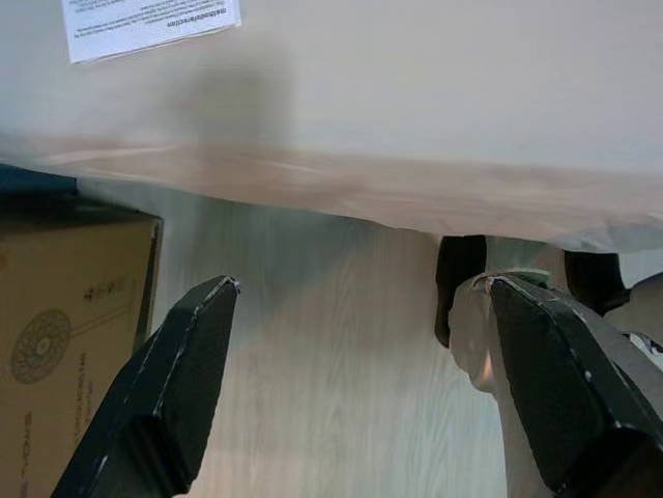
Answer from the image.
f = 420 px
From the viewpoint of this photo, the pale wood floor at 332,362 is 67.9 cm away.
From the viewpoint of this photo, the surface at 192,220 is 68.6 cm away.
From the viewpoint of this photo, the leaflet at 145,24 is 24.1 cm away.
From the viewpoint of this photo, the cardboard box at 61,331 is 47.4 cm away.
